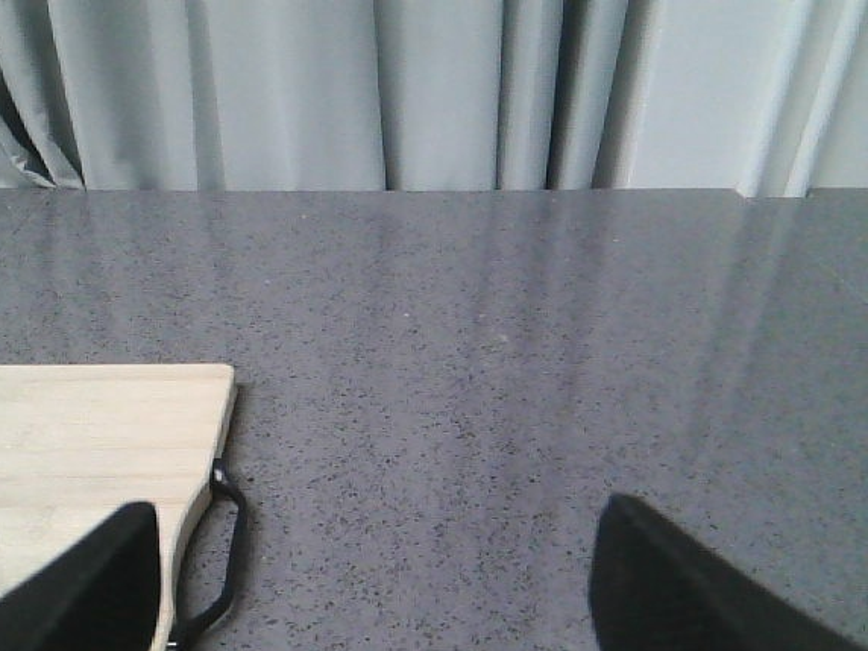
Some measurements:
| jaw tip to the black handle located at (185,633) distance | 0.22 m. |
